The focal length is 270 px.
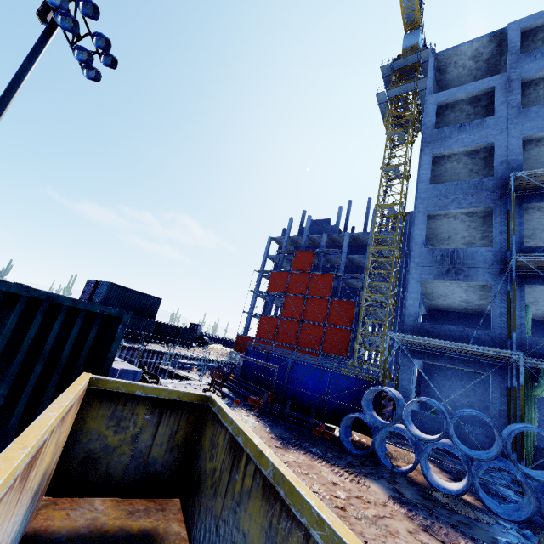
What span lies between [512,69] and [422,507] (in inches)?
858

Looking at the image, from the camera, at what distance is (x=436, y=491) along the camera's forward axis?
24.3ft

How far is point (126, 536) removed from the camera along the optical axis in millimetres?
3025

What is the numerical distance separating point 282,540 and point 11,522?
186 centimetres

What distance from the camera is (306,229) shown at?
50156 millimetres

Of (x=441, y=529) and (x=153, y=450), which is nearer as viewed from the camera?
(x=153, y=450)

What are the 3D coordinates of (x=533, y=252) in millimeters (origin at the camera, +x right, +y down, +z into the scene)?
(11554, -883, 12023)

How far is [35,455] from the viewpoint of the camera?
183 centimetres

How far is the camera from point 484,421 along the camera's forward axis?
16.8 m

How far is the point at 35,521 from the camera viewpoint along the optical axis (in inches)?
115

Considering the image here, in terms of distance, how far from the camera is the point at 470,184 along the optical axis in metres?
14.5

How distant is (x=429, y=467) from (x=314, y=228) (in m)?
48.5

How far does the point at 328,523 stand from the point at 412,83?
4059cm

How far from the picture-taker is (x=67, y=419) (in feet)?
9.35

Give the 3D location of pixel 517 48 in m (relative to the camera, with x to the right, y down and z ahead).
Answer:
(14.19, -12.96, 15.73)

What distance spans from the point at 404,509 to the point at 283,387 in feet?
23.2

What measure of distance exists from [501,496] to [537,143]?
1683 cm

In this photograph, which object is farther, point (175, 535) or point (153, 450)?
point (153, 450)

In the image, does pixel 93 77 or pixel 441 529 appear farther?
pixel 93 77

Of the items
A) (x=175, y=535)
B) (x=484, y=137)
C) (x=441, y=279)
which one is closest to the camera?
(x=175, y=535)

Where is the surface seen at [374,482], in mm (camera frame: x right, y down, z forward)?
(2695, 5535, 7156)

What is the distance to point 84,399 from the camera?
3.62 m

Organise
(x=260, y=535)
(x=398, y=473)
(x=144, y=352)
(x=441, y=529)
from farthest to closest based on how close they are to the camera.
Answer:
(x=144, y=352)
(x=398, y=473)
(x=441, y=529)
(x=260, y=535)
